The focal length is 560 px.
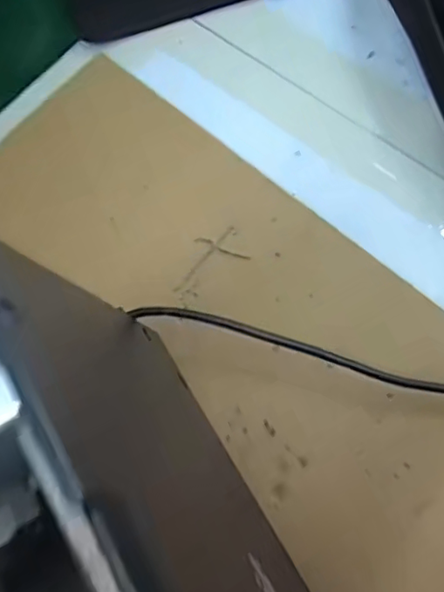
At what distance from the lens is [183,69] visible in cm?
28.0

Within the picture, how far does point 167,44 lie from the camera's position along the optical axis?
286 millimetres

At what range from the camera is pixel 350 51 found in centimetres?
27.0

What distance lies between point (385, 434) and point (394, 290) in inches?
2.31

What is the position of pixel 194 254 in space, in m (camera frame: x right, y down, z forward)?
(-0.011, -0.019, 0.257)

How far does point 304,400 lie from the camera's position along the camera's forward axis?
0.765 ft

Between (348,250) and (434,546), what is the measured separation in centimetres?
11.9

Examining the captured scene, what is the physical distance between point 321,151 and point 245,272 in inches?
2.71

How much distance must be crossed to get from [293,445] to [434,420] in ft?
0.186

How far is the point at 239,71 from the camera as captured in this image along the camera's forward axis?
0.907 ft

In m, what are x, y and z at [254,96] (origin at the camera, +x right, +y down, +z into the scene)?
(0.016, -0.100, 0.272)

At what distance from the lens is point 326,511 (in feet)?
0.734

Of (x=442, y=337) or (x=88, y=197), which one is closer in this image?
(x=442, y=337)

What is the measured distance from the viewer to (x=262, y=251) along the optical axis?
0.251m

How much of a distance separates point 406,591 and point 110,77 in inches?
10.17

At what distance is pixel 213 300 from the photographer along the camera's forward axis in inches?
9.90

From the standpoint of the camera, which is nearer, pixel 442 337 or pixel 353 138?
pixel 442 337

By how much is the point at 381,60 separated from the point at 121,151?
136 mm

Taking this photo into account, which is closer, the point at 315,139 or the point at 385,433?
the point at 385,433

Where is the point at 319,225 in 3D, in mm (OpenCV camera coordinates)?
(44, -32, 247)

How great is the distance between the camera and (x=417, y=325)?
0.759 feet
